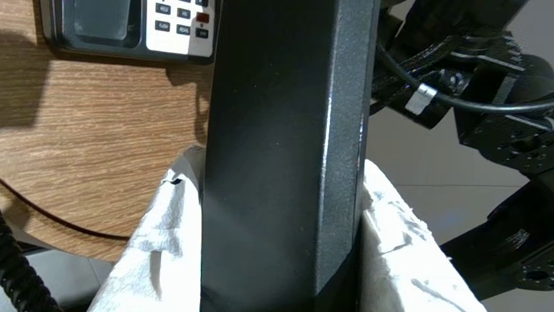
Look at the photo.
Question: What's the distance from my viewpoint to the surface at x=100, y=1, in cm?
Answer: It's about 28.7 centimetres away.

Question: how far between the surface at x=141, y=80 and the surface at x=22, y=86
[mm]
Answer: Looks like 98 millimetres.

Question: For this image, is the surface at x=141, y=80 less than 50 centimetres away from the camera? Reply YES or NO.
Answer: YES

